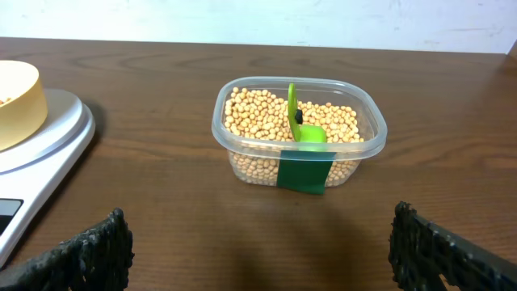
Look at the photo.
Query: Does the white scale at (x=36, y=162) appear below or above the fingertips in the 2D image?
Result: Above
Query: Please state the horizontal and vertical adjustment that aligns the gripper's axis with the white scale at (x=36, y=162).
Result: Left by 21.6 centimetres; down by 5.1 centimetres
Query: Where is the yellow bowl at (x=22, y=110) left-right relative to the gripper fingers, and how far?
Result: Left by 21.3 centimetres
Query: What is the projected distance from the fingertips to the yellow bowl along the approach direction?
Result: 15.3 centimetres
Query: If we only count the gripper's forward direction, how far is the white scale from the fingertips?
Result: 15.1 centimetres
